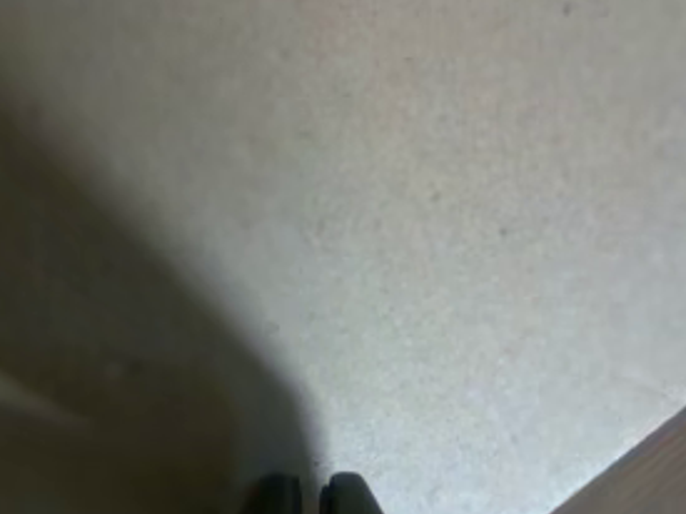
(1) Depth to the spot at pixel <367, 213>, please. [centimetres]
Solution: 9.8
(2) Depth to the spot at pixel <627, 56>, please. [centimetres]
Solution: 10.9
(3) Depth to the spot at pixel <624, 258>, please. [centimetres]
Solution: 11.6
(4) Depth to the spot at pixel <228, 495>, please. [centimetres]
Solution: 10.0
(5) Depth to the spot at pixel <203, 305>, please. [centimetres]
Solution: 9.3
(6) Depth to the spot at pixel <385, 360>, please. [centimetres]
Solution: 10.3
